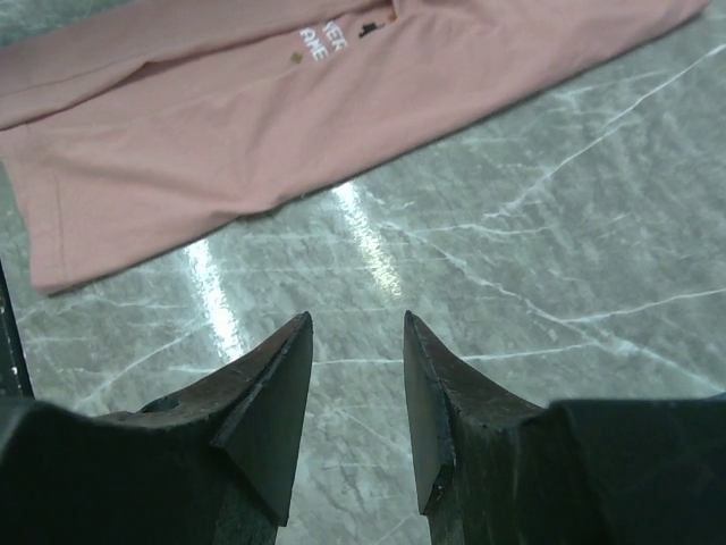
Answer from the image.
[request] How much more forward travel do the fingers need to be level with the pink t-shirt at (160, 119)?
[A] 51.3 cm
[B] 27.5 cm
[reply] B
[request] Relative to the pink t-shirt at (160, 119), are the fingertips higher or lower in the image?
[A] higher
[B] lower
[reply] B
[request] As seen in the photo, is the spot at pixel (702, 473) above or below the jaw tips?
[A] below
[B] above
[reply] A
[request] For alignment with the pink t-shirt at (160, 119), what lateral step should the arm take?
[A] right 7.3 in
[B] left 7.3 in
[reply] B
